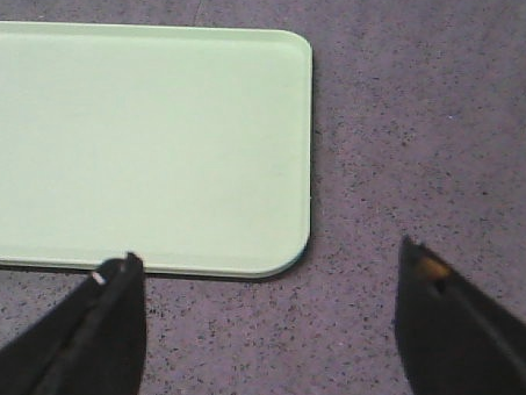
The tray near <55, 143> is on the left or the right of the end effector?
=> left
Camera distance of the tray near <55, 143>? Report lengths in cm.
=> approx. 42.4cm
